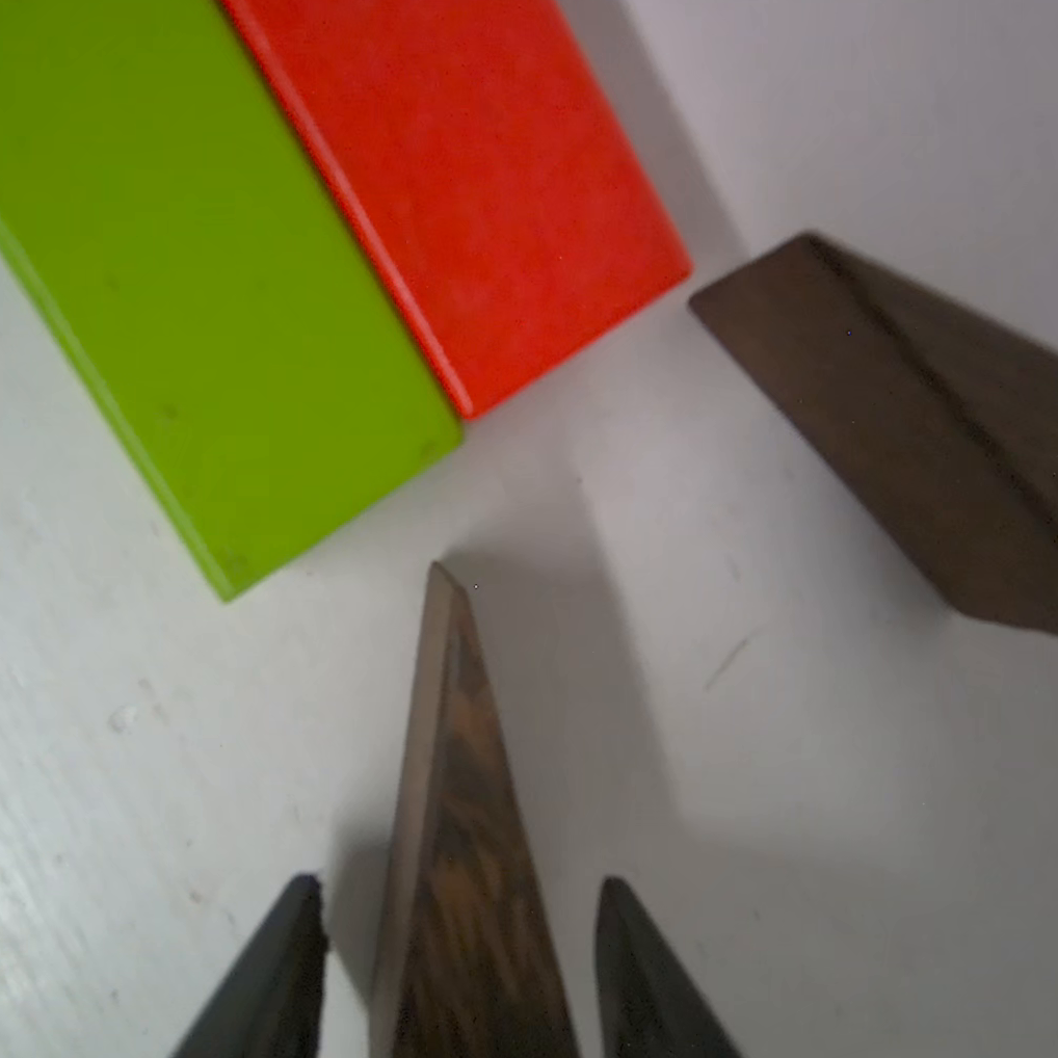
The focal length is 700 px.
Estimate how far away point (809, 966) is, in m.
0.11
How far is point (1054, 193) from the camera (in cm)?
11.0
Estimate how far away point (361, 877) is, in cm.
10.2
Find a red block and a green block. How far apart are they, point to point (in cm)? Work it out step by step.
Red block: pixel (390, 4), depth ≈ 6.8 cm
Green block: pixel (64, 56), depth ≈ 6.5 cm
Gap in the image plane ≈ 3.1 cm
Depth gap = 6.8 - 6.5 = 0.3 cm
Total distance = √(gap in the image plane² + depth gap²) = √(3.1² + 0.3²) = 3.1 cm
